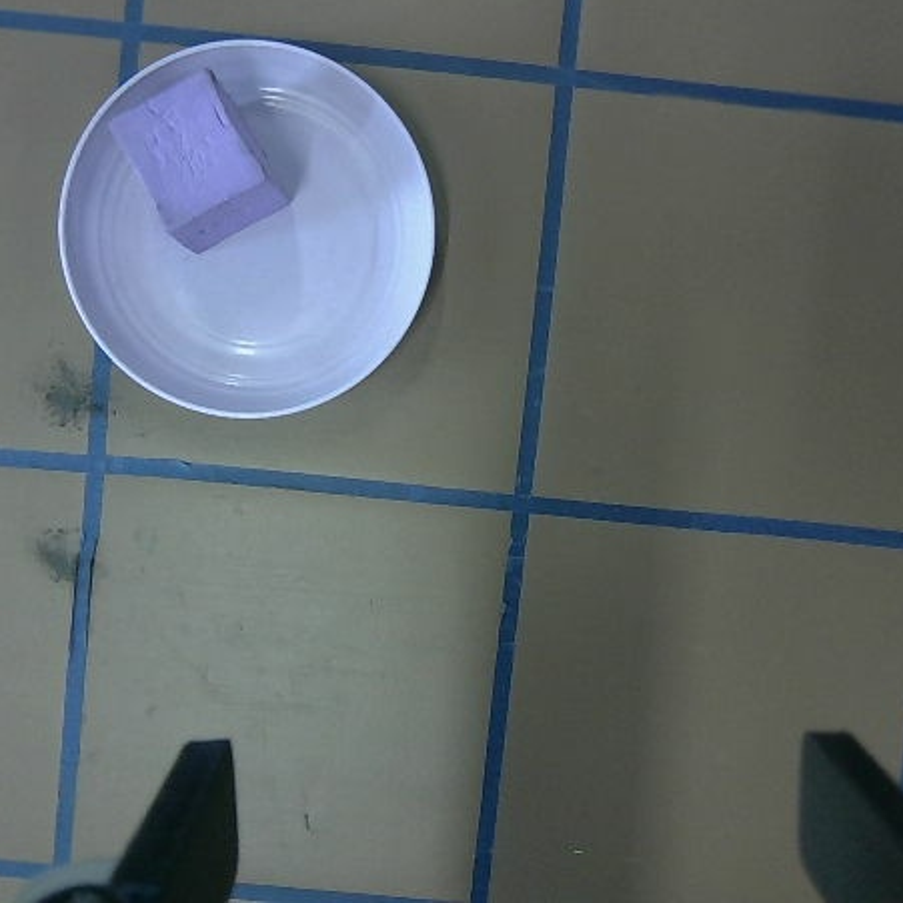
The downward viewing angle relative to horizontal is 85 deg.
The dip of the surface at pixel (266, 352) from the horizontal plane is 10 deg.
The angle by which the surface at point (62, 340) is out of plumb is 90 deg.
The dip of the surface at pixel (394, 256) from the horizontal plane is 27 deg.
